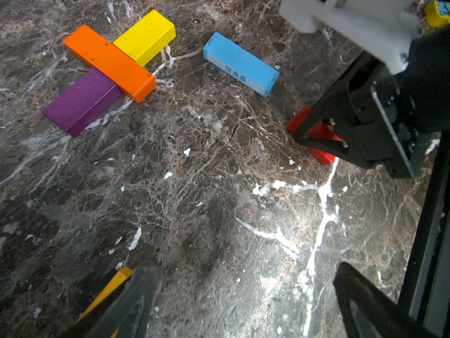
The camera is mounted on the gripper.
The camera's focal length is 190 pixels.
The approach-axis offset between the TCP and the loose blue block is 0.174 m.
On the wrist cam picture, the loose blue block is away from where the fingers aim, vertically, by 0.085 m up.
